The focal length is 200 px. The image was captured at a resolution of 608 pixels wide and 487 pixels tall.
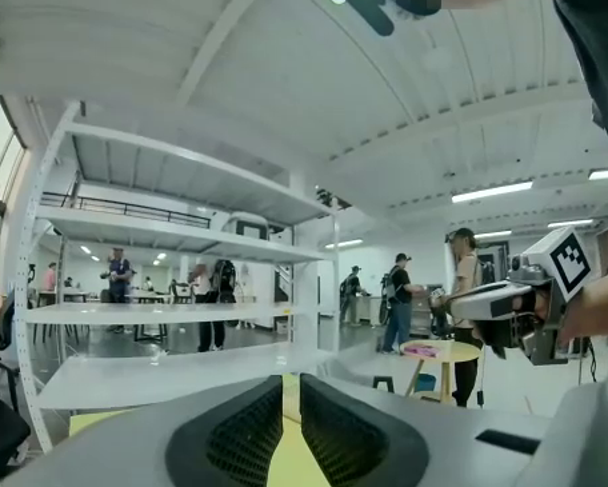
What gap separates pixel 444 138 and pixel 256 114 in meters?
2.119

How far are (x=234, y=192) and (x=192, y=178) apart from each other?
1.050ft

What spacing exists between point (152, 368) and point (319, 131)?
8.663 ft

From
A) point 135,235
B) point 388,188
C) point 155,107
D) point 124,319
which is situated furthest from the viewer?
point 388,188

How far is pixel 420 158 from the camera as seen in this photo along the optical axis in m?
2.496

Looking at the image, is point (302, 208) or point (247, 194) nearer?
point (247, 194)

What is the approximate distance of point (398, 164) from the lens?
2.705m

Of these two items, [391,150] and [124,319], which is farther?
[391,150]

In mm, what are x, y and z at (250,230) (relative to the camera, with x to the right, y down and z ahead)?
(-368, -97, 1363)

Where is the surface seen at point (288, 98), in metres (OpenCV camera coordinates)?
(-0.123, -1.386, 1.751)

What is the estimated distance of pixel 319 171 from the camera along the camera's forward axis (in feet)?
8.587

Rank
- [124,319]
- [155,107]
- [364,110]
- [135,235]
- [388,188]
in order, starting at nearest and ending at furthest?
[124,319] → [135,235] → [155,107] → [364,110] → [388,188]

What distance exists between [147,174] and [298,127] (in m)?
1.628

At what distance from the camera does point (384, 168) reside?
9.269 ft

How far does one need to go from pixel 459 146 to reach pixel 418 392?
9.064ft

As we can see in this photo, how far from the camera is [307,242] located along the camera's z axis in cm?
219.0

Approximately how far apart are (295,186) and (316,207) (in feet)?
2.634

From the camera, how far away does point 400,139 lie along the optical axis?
6.637ft

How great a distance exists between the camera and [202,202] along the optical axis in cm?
152.9

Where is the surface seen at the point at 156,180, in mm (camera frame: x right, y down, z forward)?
(-968, -453, 1154)

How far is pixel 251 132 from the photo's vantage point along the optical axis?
1985 mm

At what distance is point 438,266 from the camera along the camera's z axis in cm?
411.4

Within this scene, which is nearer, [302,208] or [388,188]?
[302,208]
